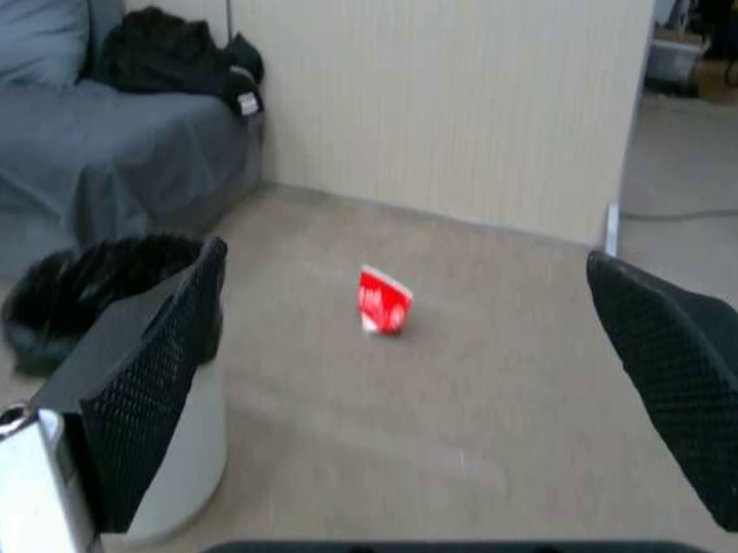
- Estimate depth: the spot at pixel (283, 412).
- 0.763 m
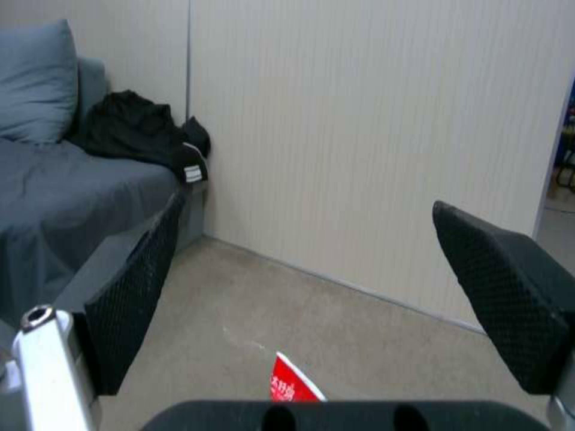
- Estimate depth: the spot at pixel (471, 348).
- 0.905 m
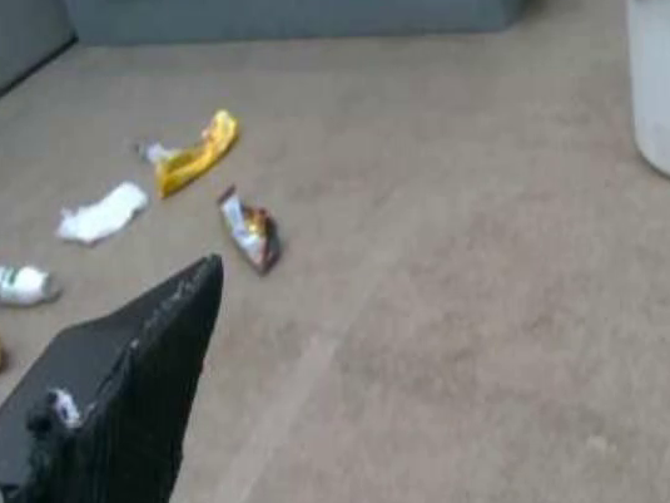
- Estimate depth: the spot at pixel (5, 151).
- 1.606 m
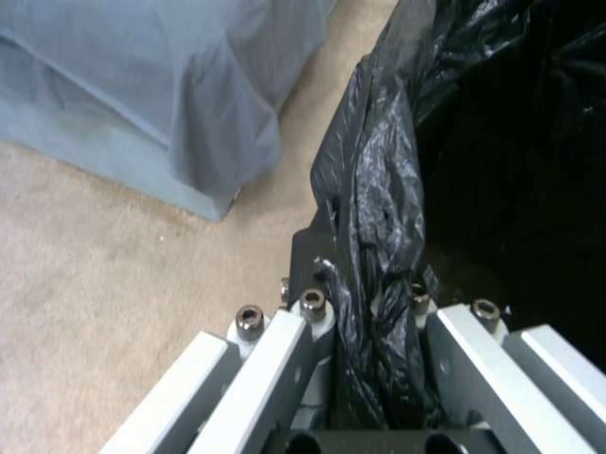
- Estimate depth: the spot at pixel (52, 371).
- 0.464 m
